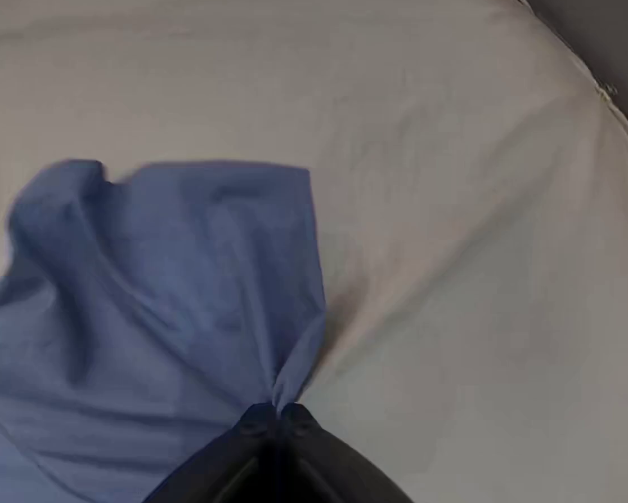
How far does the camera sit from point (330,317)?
I'd estimate 0.128 metres.
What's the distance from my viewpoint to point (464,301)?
The camera is 0.143 metres from point (464,301).
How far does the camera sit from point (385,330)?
0.130 metres, roughly.
